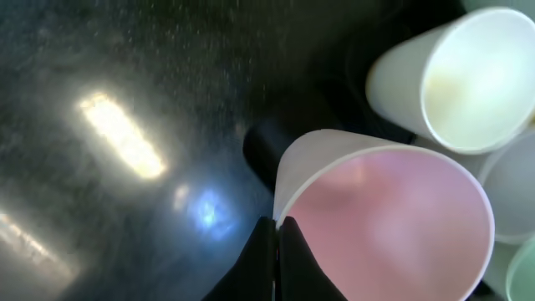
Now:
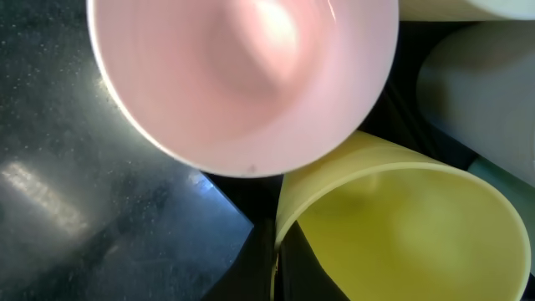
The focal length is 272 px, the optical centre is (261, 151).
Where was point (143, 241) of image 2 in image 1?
[213, 261]
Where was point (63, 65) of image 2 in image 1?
[176, 138]
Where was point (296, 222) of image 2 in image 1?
on the gripper
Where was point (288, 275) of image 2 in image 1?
on the gripper
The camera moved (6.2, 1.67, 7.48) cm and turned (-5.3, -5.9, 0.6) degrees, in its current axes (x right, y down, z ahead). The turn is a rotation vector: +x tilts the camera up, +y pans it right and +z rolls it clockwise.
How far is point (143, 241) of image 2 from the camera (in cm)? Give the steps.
Same point in image 1: (213, 261)
Lens distortion: small
Without the rotation = (213, 261) rotated by (5.3, 5.9, -0.6) degrees = (244, 232)
Parallax in x = 244 - 143 = 101 px
Pixels from centre = 244 - 261 = -17 px
Depth = (focal length * move right - pixels from centre * move ahead) / parallax = (272 * 6.2 - (-17) * 7.48) / 101 = (1686.4 - (-127.16)) / 101 = 1813.56 / 101 = 18.0 cm
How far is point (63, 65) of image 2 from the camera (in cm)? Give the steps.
Same point in image 1: (176, 138)
Lens distortion: small
Without the rotation = (176, 138) rotated by (5.3, 5.9, -0.6) degrees = (205, 114)
Parallax in x = 205 - 63 = 142 px
Pixels from centre = 205 - 261 = -56 px
Depth = (focal length * move right - pixels from centre * move ahead) / parallax = (272 * 6.2 - (-56) * 7.48) / 142 = (1686.4 - (-418.88)) / 142 = 2105.28 / 142 = 14.8 cm
